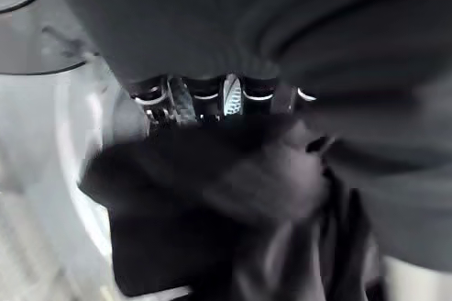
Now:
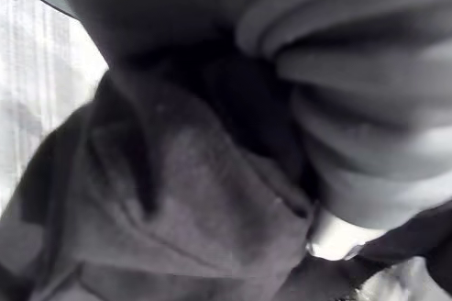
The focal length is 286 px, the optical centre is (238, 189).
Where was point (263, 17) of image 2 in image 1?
on the gripper
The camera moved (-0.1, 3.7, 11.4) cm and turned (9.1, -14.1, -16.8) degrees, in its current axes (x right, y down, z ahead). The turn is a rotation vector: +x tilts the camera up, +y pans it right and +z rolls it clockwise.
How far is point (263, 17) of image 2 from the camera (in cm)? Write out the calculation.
Match in image 1: it moves with the camera, so can't triangulate
Estimated depth ≈ 6.8 cm
